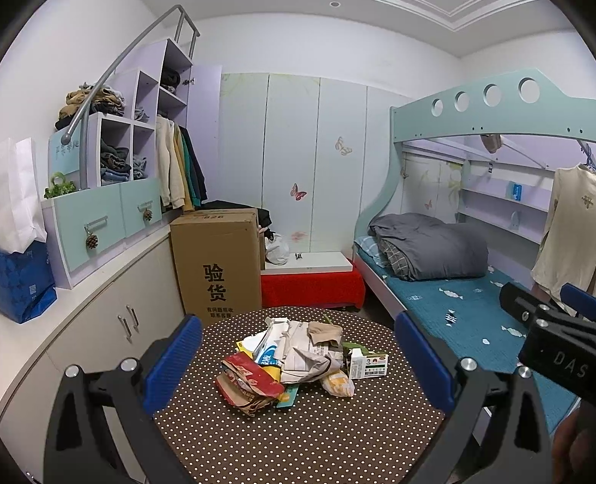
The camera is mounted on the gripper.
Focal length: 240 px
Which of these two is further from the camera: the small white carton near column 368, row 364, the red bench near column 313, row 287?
The red bench is farther.
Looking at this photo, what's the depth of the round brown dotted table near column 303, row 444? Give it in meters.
Depth: 0.258 m.
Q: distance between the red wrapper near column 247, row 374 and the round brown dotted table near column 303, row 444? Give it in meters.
Roughly 0.149 m.
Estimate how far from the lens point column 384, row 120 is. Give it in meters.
1.705 m from the camera.
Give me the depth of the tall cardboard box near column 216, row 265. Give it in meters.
It's roughly 1.171 m from the lens.
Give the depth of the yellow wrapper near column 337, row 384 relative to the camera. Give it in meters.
Looks like 0.347 m.
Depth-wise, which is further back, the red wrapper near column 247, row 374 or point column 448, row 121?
Point column 448, row 121 is farther.
